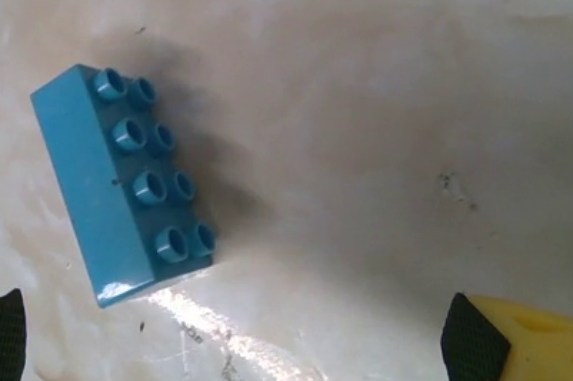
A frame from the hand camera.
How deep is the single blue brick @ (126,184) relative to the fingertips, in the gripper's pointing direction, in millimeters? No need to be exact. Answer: 56 millimeters
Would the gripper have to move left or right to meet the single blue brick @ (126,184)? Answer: left
